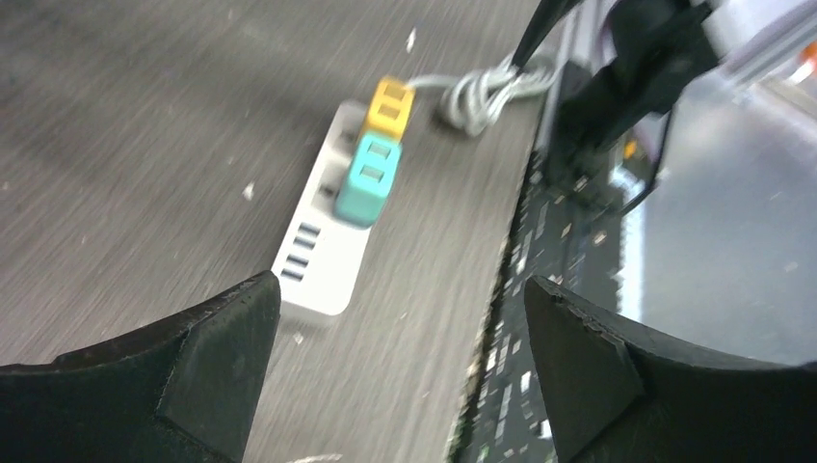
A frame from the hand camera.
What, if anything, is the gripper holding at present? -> The gripper is not holding anything.
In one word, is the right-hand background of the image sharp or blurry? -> Blurry
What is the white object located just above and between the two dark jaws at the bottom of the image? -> It is a power strip.
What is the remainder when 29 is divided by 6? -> The remainder is 5.
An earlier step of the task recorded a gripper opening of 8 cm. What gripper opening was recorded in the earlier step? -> The recorded gripper opening was 8 cm.
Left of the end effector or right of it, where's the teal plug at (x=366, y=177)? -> Left.
